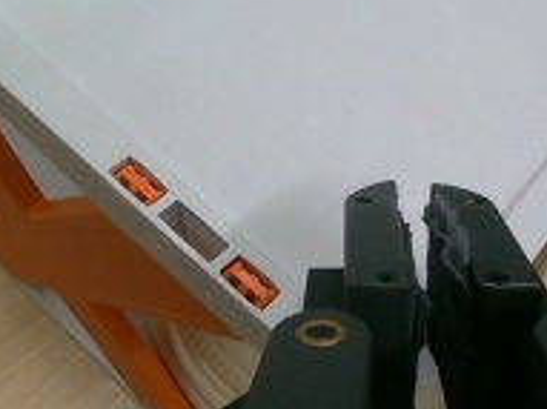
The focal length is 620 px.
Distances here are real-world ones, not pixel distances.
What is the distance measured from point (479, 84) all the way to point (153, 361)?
136 millimetres

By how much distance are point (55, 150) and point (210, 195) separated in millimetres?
29

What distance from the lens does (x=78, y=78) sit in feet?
0.403

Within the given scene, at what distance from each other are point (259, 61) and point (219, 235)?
0.142 feet

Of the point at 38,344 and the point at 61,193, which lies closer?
the point at 61,193

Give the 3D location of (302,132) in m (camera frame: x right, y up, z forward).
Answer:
(0.006, 0.014, 0.124)

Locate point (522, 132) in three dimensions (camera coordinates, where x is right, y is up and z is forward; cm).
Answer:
(5.5, 1.6, 13.3)

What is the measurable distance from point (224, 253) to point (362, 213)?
0.027m

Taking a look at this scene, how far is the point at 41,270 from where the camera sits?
0.681 feet

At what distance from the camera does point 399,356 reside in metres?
0.076

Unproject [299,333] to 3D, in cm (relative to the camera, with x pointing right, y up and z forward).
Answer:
(0.3, -1.5, 7.1)

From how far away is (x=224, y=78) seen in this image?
5.05 inches

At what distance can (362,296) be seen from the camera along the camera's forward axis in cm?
7.5

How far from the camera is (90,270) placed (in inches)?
6.44

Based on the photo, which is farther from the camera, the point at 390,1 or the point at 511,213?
the point at 390,1

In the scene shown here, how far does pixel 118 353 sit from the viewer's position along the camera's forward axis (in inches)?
8.25

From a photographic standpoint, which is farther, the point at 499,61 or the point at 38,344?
the point at 38,344

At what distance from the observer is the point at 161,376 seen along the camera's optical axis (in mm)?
212

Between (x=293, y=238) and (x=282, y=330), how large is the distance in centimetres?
4.1

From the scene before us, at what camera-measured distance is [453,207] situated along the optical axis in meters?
0.090

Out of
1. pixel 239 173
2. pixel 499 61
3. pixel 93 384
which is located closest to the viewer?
pixel 239 173

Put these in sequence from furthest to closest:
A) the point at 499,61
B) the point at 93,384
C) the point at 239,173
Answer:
the point at 93,384 > the point at 499,61 > the point at 239,173

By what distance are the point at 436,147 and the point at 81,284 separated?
0.352 feet
